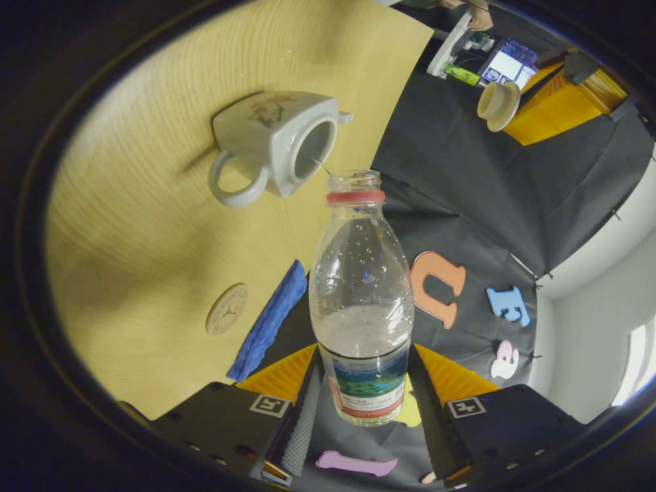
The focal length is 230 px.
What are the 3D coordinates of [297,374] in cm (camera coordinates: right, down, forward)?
(-1.8, 7.2, 9.5)

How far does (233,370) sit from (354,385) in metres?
0.40

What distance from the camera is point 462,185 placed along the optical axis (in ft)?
2.62

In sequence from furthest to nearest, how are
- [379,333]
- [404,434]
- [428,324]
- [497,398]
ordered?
1. [428,324]
2. [404,434]
3. [379,333]
4. [497,398]

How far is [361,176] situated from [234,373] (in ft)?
1.56

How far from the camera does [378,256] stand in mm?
97

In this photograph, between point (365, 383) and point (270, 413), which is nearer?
point (270, 413)

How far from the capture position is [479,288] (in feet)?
2.52

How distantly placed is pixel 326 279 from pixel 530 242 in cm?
123.6

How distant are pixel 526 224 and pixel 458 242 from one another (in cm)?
43.9

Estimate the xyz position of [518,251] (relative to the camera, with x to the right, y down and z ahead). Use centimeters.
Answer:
(93.2, 0.4, 82.2)

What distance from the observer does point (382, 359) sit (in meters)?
0.10

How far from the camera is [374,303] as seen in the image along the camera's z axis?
95 millimetres

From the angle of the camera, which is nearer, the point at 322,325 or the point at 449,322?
the point at 322,325

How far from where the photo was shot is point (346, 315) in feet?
0.32

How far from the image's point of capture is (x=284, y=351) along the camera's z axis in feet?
1.85

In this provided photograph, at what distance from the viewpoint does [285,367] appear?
102mm

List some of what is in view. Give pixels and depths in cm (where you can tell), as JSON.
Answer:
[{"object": "folded blue cloth", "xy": [269, 321], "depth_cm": 41.4}, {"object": "water bottle", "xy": [360, 301]}, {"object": "teapot lid", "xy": [498, 104]}, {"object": "round coaster", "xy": [227, 309]}, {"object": "wooden table", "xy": [137, 225]}]
